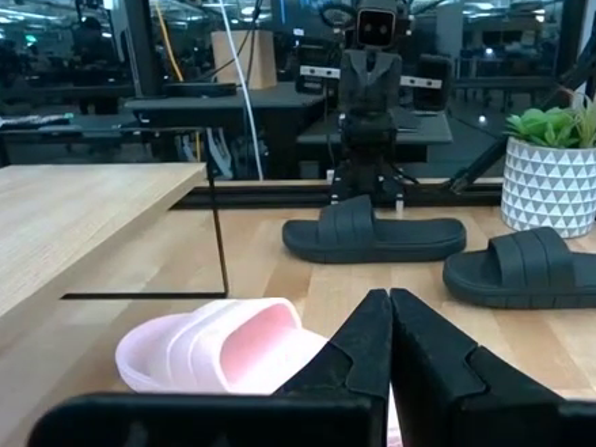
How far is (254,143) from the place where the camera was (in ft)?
3.793

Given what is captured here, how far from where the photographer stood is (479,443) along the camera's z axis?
0.051 metres

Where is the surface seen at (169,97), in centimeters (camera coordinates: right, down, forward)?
(-36.2, -35.9, 130.6)

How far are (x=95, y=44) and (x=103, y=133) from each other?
149.6cm

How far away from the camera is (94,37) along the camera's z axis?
10.574 ft

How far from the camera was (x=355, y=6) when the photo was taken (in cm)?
54.5

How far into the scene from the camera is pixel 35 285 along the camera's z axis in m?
0.219

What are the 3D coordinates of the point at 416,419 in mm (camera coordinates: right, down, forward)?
(22, 37, 80)

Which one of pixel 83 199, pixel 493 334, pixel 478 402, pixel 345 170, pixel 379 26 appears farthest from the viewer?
pixel 345 170

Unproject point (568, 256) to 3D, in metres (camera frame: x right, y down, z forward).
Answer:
(0.268, 0.032, 0.407)

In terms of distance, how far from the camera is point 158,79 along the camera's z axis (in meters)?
1.325

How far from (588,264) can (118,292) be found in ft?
1.732

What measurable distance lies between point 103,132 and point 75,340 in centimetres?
188.6

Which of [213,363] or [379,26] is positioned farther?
[379,26]

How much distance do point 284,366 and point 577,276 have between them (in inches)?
12.41

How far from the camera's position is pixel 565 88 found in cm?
61.0

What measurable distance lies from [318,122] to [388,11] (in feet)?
2.228

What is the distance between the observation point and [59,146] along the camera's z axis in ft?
7.060

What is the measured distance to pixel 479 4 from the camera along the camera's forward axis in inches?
104.52

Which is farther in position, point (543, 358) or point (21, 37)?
point (21, 37)

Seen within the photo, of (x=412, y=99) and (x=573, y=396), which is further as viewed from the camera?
(x=412, y=99)

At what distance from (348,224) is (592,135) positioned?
14.63 inches

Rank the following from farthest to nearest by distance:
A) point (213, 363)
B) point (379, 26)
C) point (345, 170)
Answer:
1. point (345, 170)
2. point (379, 26)
3. point (213, 363)
